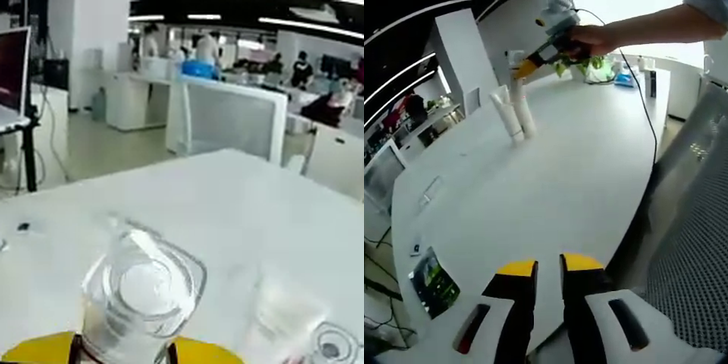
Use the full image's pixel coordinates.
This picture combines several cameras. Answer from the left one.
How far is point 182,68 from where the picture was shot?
303.0cm

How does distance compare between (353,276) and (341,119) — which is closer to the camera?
(353,276)

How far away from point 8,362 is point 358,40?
20.219ft

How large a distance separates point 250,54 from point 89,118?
3.268 meters

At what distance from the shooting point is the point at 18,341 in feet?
0.961

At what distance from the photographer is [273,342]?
0.201 m

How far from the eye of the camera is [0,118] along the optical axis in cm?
70.2

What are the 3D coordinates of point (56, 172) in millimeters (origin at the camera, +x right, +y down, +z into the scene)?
(-911, -75, 2141)

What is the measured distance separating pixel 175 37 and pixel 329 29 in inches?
114.15

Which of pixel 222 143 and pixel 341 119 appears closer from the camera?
pixel 222 143

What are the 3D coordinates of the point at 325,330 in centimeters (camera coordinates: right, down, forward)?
(10.3, 9.8, 18.1)

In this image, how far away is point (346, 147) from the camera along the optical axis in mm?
1983

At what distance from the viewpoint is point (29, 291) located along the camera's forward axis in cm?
37.2

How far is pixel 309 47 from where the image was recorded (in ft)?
16.322

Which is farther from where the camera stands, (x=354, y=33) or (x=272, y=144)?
(x=354, y=33)

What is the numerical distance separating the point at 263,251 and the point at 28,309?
0.409 metres

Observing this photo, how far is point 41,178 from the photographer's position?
2.063 metres
